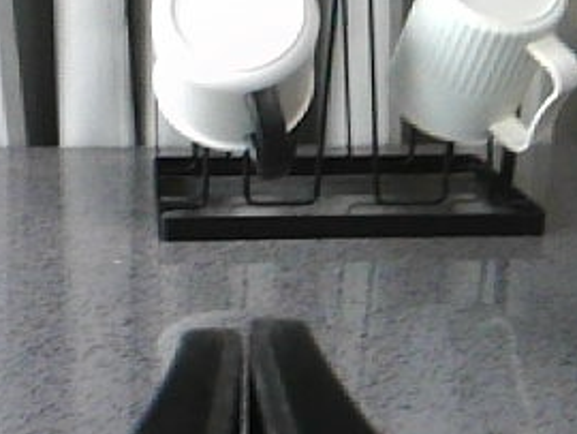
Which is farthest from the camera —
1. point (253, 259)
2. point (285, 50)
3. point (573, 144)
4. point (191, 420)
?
point (573, 144)

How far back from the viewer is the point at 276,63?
521 mm

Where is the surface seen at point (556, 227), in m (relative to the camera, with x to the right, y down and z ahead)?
(0.158, 0.006, 0.627)

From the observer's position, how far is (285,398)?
9.8cm

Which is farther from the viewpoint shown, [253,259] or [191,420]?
[253,259]

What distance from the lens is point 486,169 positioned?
26.26 inches

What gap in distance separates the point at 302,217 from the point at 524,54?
0.497 ft

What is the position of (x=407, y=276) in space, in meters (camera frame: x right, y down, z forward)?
(0.062, 0.031, 0.551)

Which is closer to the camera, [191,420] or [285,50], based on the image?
[191,420]

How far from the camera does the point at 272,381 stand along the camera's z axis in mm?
102

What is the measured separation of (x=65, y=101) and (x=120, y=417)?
411mm

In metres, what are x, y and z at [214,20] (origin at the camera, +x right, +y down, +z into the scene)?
(-0.038, -0.101, 0.531)

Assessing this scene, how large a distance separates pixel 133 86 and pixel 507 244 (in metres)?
0.317

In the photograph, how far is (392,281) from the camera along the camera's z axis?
54.4cm

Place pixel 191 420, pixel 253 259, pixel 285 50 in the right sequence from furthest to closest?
pixel 253 259 → pixel 285 50 → pixel 191 420

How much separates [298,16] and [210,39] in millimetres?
46

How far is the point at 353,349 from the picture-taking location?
47.0cm

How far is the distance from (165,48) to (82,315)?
0.468 feet

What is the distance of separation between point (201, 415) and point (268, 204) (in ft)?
1.731

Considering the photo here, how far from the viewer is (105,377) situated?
0.438m

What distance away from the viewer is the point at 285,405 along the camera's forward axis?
3.79 inches

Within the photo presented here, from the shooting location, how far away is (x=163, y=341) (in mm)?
471
